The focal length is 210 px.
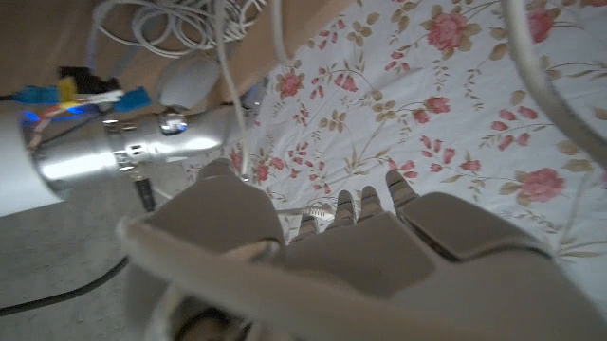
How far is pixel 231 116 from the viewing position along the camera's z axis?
23.8 cm

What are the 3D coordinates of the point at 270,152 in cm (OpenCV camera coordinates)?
(-8.4, -6.3, 63.5)

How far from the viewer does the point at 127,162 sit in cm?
21.2

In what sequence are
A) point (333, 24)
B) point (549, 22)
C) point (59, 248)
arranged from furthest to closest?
point (59, 248) > point (333, 24) > point (549, 22)

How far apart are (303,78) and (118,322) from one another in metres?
0.835

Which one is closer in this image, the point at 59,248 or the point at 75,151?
the point at 75,151

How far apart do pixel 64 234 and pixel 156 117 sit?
2.177 ft

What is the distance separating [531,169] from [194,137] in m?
0.498

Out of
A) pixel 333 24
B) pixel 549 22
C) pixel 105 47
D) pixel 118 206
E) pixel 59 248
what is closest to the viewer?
pixel 549 22

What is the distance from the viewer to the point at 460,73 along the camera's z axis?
0.369 metres

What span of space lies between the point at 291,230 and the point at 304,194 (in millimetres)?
120

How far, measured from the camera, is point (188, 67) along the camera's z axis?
202 millimetres

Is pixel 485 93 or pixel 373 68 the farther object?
pixel 373 68

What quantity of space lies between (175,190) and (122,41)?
59.2 centimetres

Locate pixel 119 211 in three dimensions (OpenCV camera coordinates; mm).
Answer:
(-594, 109, 697)

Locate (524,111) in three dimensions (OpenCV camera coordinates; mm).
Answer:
(357, -94, 333)

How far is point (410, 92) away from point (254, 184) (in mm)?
493

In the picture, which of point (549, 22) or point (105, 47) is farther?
point (105, 47)

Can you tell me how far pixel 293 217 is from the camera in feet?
2.059

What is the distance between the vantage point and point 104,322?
1.972ft

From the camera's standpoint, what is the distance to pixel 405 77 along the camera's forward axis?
0.416 m

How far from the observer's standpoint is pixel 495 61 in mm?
343

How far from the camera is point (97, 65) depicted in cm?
41.5
